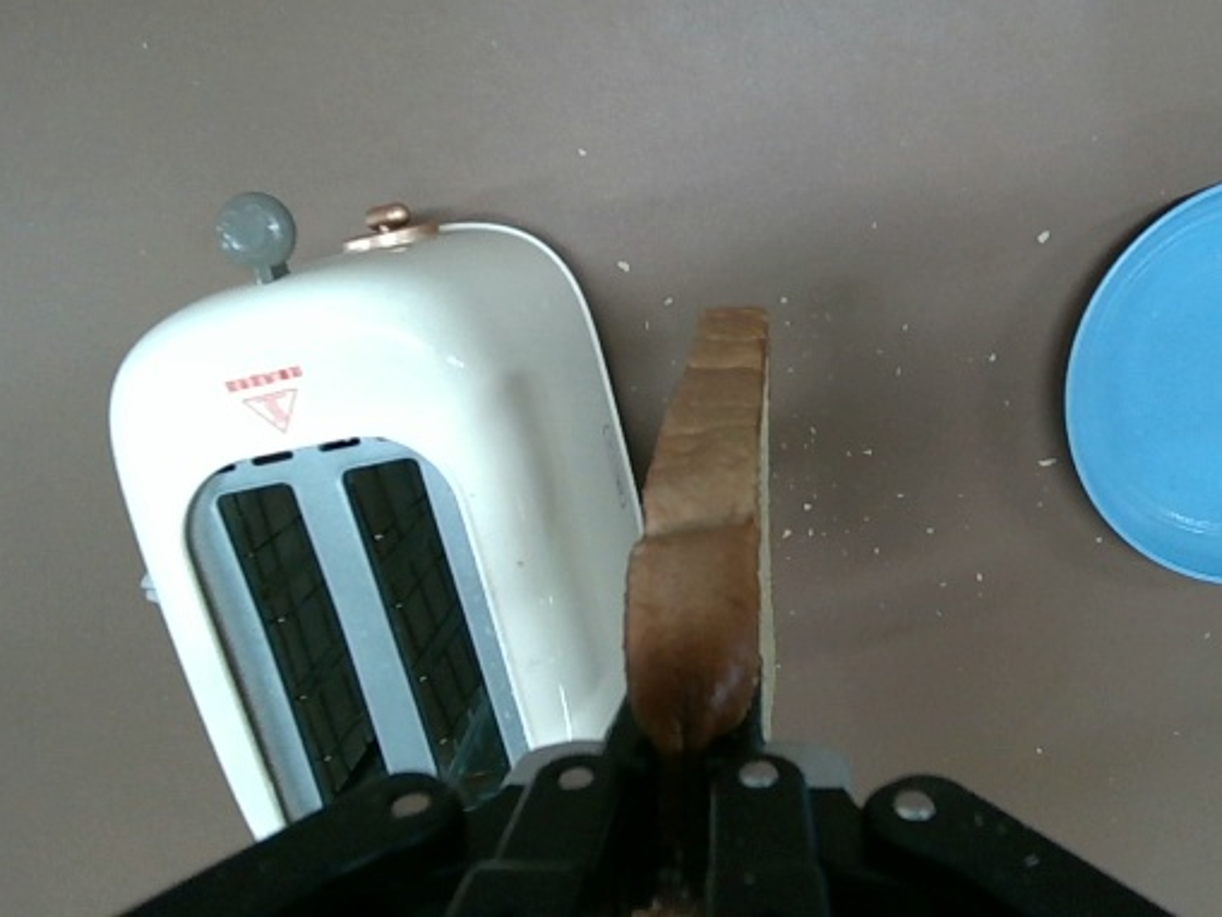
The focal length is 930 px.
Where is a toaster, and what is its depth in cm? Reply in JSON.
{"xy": [373, 462], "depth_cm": 28.8}
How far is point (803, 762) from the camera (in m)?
0.132
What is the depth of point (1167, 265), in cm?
42.9
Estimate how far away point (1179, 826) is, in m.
0.503
